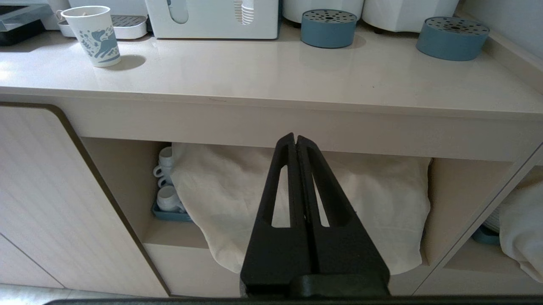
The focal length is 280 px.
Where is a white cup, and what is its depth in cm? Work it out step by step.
Position in the image: (168, 201)
Endpoints: (162, 188), (173, 211)
Apparent size = √((173 − 162)² + (211 − 188)²) = 25 px
True size ≈ 7.8 cm
Depth = focal length × true size ÷ apparent size = 280 × 7.8 ÷ 25 = 87.4 cm
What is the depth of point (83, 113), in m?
0.482
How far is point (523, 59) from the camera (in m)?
0.479
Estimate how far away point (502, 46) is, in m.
0.529
